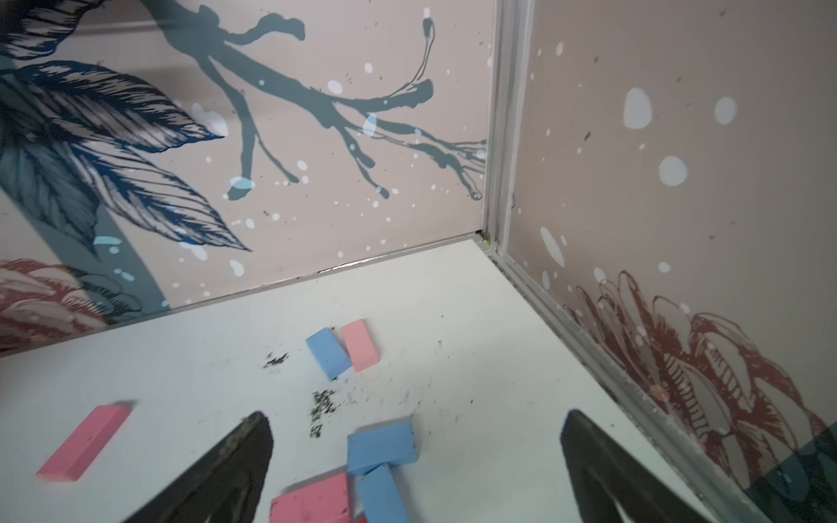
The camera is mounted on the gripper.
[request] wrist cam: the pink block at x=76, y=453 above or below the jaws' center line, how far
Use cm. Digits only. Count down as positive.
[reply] 18.6
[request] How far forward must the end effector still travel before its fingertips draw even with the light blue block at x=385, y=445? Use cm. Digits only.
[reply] 10.2
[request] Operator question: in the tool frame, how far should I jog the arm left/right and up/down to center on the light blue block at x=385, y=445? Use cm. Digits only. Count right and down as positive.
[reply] (-2.9, 16.8)
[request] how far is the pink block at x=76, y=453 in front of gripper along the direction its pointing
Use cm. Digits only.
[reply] 10.4
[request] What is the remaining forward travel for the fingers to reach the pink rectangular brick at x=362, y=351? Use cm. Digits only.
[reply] 19.8
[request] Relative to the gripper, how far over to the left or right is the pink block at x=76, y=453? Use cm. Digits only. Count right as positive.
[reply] -31.9
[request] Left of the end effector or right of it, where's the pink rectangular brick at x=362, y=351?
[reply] left
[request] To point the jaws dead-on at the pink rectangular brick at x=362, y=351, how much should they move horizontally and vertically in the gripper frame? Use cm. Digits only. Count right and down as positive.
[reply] (-6.5, 15.5)
